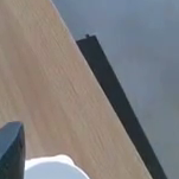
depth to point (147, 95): 1.42 meters
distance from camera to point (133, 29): 1.52 meters
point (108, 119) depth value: 0.26 meters
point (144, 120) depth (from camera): 1.38 meters
